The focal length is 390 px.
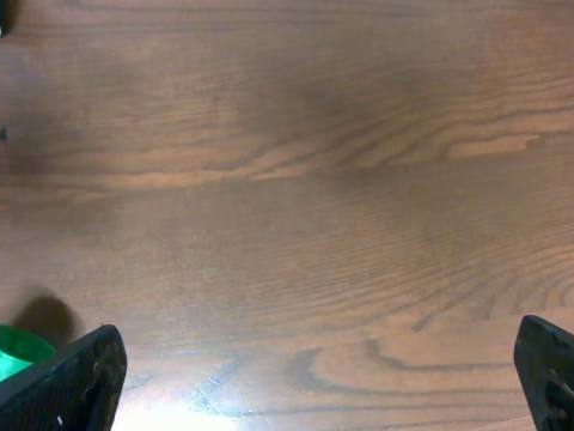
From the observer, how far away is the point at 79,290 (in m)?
0.388

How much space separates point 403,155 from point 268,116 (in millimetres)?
156

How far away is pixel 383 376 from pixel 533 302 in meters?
0.179

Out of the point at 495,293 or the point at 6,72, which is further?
the point at 6,72

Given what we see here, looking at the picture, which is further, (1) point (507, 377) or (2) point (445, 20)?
(2) point (445, 20)

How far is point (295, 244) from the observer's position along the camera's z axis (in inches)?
15.77

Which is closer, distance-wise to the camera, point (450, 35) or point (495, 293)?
point (495, 293)

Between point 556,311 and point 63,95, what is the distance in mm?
577

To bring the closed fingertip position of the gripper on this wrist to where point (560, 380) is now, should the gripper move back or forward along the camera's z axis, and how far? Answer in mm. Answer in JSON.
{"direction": "back", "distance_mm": 19}

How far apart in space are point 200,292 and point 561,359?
1.141ft

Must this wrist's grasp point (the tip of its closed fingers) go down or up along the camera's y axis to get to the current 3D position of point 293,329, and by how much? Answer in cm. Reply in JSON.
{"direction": "down", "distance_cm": 7.8}

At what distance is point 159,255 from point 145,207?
0.052 metres

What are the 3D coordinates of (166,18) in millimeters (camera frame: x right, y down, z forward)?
(-140, -230, 460)

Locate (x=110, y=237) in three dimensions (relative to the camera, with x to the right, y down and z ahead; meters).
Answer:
(-0.176, 0.022, 0.400)

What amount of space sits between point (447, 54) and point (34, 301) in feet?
1.712

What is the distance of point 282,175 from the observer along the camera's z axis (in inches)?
16.42

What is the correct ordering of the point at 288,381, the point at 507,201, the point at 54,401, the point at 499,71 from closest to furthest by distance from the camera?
1. the point at 54,401
2. the point at 288,381
3. the point at 507,201
4. the point at 499,71

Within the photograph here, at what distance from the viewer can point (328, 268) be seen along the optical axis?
0.396 meters

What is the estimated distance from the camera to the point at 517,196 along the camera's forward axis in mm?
416

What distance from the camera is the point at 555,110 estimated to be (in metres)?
0.441

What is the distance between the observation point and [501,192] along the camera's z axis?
0.417 metres

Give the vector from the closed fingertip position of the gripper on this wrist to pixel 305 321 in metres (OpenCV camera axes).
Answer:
(0.013, 0.070, 0.289)

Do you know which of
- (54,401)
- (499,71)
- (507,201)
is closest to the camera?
(54,401)

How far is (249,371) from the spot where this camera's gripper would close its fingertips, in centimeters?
30.4

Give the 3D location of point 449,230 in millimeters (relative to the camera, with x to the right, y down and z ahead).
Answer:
(174, 16, 406)

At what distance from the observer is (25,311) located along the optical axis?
1.256 ft

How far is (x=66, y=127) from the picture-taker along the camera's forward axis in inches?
16.77
